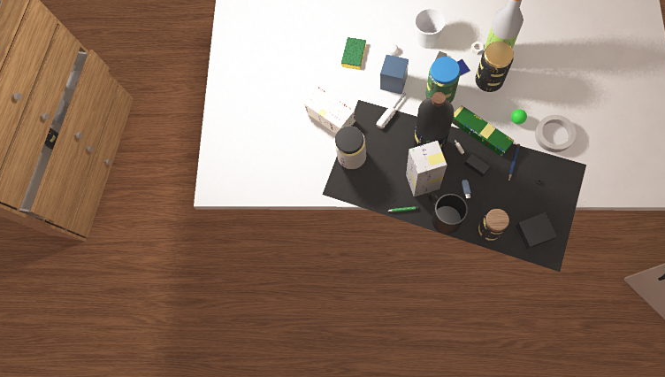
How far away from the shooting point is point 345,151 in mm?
1446

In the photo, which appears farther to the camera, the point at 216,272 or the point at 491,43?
the point at 216,272

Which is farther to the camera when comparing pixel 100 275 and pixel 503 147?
pixel 100 275

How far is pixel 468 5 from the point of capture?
5.555 ft

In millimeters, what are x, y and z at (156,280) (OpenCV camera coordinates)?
(-757, 395, 2358)

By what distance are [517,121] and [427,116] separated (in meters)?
0.361

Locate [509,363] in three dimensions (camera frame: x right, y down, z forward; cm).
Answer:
(68.7, 67.6, 213.1)

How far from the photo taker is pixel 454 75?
1.465 metres

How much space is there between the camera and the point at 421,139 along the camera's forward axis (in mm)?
1429

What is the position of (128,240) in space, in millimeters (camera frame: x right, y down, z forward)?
(-905, 229, 2424)

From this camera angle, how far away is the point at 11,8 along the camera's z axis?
6.077 ft

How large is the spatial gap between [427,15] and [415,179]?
21.04 inches

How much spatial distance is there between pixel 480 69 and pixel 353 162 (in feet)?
1.449

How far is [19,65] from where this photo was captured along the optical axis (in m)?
1.856

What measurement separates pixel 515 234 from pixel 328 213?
103.9 cm

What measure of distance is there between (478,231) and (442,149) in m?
0.241

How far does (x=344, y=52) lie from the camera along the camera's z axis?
1.650 m

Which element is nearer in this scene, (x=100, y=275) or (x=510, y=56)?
(x=510, y=56)

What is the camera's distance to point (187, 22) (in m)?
2.742

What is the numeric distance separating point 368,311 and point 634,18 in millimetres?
1395

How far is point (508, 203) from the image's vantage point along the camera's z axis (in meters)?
1.496
